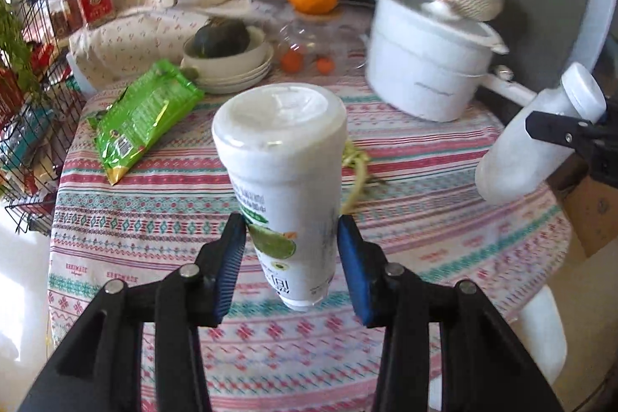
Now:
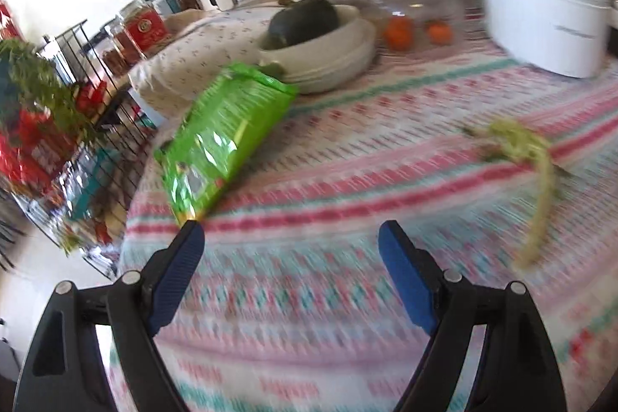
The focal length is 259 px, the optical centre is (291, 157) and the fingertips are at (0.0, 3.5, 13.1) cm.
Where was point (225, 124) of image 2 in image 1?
[151, 108]
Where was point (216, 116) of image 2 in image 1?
[145, 102]
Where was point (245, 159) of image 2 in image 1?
[159, 135]
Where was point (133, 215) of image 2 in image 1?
[68, 167]
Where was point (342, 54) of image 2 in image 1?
[244, 71]
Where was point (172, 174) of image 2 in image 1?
[106, 138]
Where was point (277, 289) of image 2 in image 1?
[174, 223]
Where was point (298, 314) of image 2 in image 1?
[186, 239]
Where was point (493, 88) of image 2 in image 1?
[349, 115]
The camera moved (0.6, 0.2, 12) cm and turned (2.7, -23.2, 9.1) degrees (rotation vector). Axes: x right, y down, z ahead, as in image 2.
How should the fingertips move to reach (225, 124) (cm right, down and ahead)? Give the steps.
Match in image 1: (151, 108)
Lens distortion: too large to triangulate
Estimated depth ≈ 24.6 cm
Right of the camera = (x - centre x) · depth / focal length = (225 - 291) · 24.6 / 259 = -6.3 cm
Down from the camera = (y - centre y) · depth / focal length = (124 - 157) · 24.6 / 259 = -3.1 cm
Offset = (right, down, depth) - fingertips = (-6.3, -3.1, 24.6) - (0.0, 3.5, 13.1) = (-6.3, -6.6, 11.5) cm
Is that point where the fingertips would close? no
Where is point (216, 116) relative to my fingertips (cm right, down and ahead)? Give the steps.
Match in image 1: (145, 102)
Lens distortion: too large to triangulate
Estimated depth ≈ 25.4 cm
Right of the camera ≈ -7.6 cm
Down from the camera ≈ -4.1 cm
Offset = (right, down, depth) - fingertips = (-7.6, -4.1, 25.4) - (0.0, 3.5, 13.1) = (-7.6, -7.6, 12.3) cm
Is that point where the fingertips would close? no
